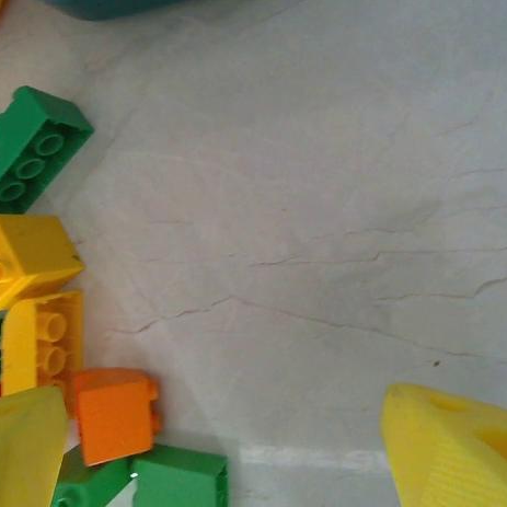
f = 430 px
Question: Would pushing the green brick at x=84, y=485 toward the gripper mean moving it leftward in the camera's view?
Answer: no

Question: Should the operator aim the camera further left or right to push the orange brick at x=118, y=424 out of the frame sooner?
Answer: right

Question: If the image were rotated by four quarter turns, would the green brick at x=84, y=485 sit on the left or right?
Answer: left

Question: Does a tool sliding straight from the orange brick at x=118, y=424 to the green lego at x=38, y=134 move toward the image's right edge?
Answer: no

Question: Using the usual image convention with the origin at the top-left corner, which has a greater row index: the orange brick at x=118, y=424 or the green lego at x=38, y=134?
Answer: the orange brick

Question: If you ran np.fliplr on the photo, which side would the yellow lego at x=19, y=257 appear on, left or right?
Answer: right

